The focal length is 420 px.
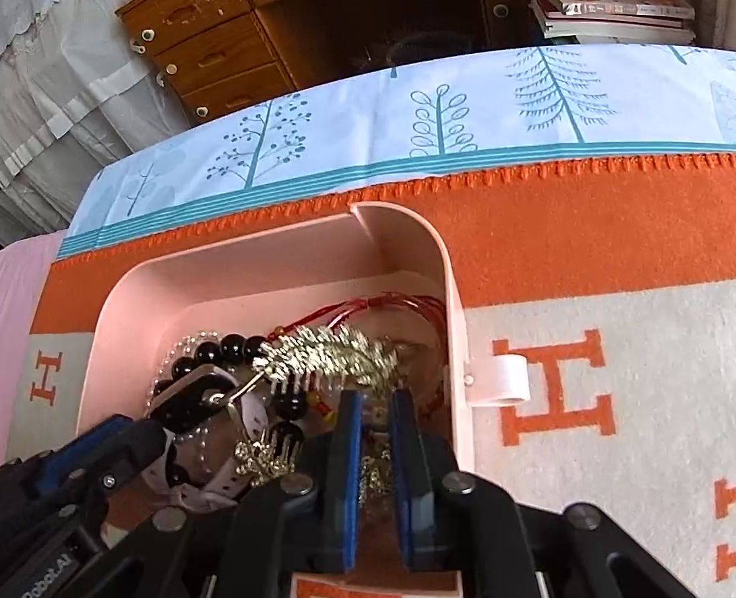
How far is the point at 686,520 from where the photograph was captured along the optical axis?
0.103m

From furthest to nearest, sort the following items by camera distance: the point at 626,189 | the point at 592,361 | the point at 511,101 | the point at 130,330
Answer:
the point at 511,101, the point at 130,330, the point at 626,189, the point at 592,361

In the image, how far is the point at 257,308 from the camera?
20.3 cm

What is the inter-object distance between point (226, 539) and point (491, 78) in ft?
0.915

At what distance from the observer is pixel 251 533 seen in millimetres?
63

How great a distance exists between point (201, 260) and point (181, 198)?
12.7cm

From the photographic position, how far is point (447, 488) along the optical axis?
0.251 feet

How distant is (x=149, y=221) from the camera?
11.01 inches

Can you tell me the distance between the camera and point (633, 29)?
41.6 centimetres

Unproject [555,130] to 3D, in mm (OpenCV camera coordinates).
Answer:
(105, -94, 201)

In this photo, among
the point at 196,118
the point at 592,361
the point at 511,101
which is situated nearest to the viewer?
the point at 592,361

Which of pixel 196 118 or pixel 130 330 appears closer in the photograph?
pixel 130 330

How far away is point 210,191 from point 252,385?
0.168 metres

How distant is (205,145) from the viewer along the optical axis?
0.303 meters

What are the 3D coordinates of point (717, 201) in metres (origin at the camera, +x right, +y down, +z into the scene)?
(0.178, -0.049, 0.149)

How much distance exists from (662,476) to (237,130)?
0.345 m

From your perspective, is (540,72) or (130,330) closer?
(130,330)

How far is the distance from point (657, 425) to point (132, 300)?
0.822 feet

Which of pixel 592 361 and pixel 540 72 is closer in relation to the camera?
pixel 592 361

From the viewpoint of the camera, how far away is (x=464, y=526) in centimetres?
6.9

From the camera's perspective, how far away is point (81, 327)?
25.4 centimetres

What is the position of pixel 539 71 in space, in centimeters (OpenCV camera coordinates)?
(11.4, -15.2, 22.8)

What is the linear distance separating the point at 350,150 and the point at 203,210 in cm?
10.8
